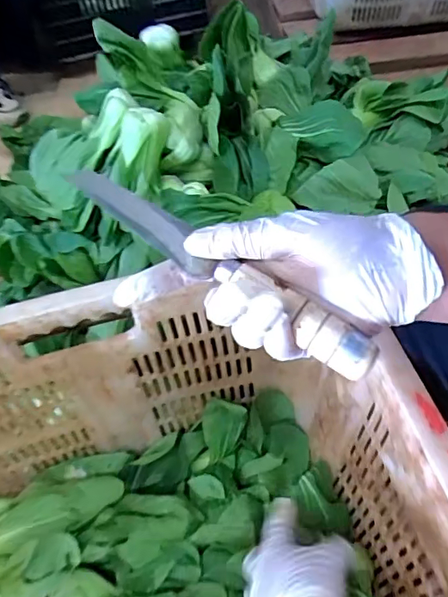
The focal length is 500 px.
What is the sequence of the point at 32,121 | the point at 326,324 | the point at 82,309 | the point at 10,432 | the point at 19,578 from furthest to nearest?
the point at 32,121
the point at 10,432
the point at 19,578
the point at 82,309
the point at 326,324

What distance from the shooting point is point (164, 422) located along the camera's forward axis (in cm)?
58.4

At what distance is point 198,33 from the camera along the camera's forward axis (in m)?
1.099

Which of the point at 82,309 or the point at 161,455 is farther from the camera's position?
the point at 161,455

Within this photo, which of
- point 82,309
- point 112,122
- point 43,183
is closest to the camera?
point 82,309

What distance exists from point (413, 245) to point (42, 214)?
71.6 centimetres

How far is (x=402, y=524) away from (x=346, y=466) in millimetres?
101

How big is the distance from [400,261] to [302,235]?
0.168ft

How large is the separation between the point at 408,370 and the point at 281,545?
17.7 centimetres

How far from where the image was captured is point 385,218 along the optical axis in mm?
252

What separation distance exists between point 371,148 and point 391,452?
1.390 ft

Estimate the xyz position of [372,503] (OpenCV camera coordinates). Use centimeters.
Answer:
(13.6, 18.6, 46.5)

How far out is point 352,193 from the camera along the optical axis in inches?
21.86

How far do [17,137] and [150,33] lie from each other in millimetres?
378

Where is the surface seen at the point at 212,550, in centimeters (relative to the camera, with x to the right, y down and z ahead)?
(-1.1, 26.1, 54.3)

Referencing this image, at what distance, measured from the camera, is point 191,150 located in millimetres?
572

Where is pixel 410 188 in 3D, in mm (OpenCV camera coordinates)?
(218, -129, 564)

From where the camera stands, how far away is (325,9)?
106.6 centimetres

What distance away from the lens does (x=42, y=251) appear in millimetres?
602

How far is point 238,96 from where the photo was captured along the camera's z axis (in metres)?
0.542

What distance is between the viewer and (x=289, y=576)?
1.192 feet

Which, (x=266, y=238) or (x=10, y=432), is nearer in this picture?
(x=266, y=238)

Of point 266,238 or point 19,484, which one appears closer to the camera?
point 266,238
